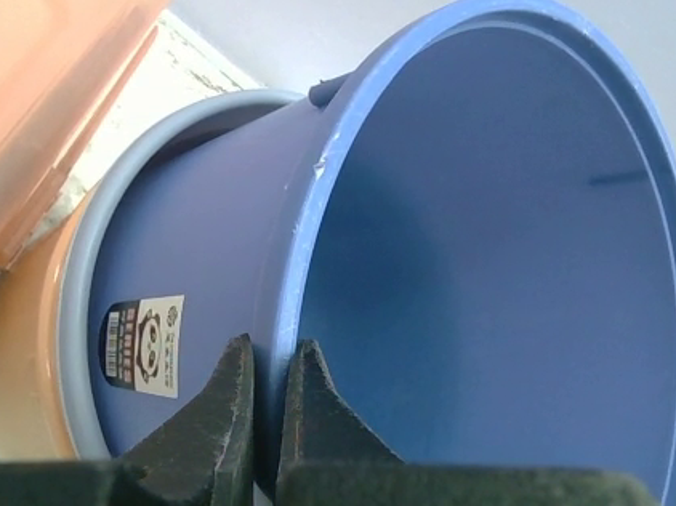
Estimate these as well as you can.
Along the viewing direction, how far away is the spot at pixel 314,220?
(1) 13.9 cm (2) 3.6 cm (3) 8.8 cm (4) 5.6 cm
(1) 13.9 cm
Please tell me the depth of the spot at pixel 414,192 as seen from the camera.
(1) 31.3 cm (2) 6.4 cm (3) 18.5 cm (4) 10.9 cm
(1) 31.3 cm
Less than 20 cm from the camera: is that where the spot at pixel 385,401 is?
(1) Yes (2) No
(2) No
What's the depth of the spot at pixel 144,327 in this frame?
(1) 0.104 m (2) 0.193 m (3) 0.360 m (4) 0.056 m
(2) 0.193 m
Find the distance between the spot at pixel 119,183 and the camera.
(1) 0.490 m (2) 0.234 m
(2) 0.234 m
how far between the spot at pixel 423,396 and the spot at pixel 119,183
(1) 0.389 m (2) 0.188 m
(2) 0.188 m
